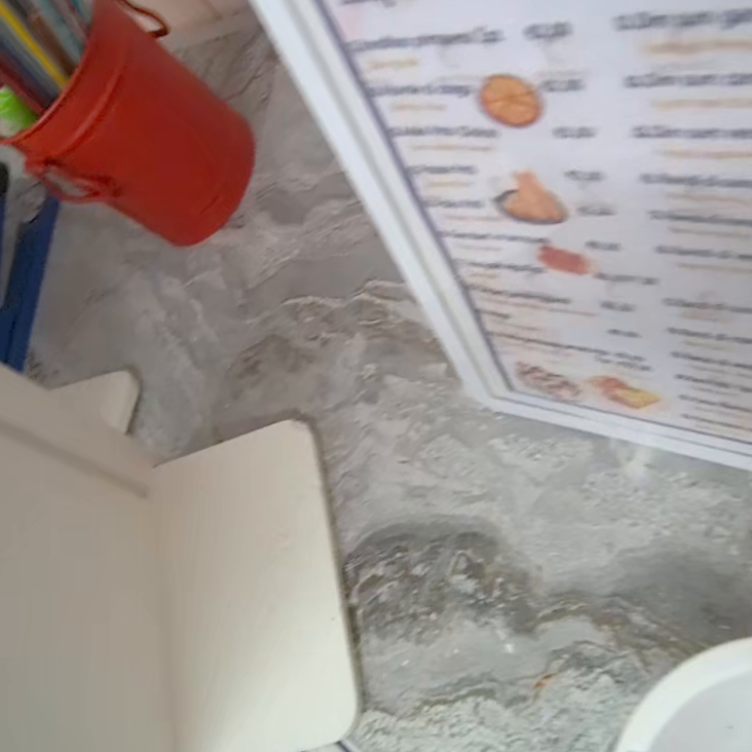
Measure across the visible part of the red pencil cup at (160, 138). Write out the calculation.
True size ≈ 10.9 cm
Opposite edges: (69, 80), (243, 192)
Size in pixels = √((243 − 69)² + (192 − 80)²) = 207 px
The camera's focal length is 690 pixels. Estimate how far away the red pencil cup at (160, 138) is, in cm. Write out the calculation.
Depth = focal length × true size ÷ size in pixels = 690 × 10.9 ÷ 207 = 36.3 cm
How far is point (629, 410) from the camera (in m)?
0.263
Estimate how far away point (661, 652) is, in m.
0.262
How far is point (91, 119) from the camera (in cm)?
35.1
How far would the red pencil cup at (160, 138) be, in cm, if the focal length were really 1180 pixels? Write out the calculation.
Depth = focal length × true size ÷ size in pixels = 1180 × 10.9 ÷ 207 = 62.1 cm
